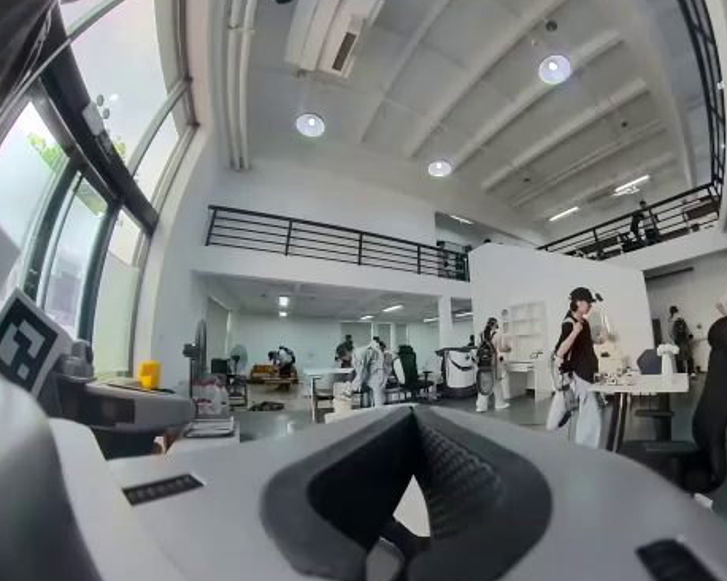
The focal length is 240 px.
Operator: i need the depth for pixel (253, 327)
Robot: 7.46 m
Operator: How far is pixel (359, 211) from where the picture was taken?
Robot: 5.41 m
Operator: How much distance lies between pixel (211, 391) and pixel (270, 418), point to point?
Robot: 1.04 m
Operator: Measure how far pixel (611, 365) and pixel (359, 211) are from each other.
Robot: 5.67 m
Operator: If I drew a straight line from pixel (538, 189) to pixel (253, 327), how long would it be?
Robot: 9.84 m
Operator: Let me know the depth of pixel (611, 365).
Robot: 2.20 m
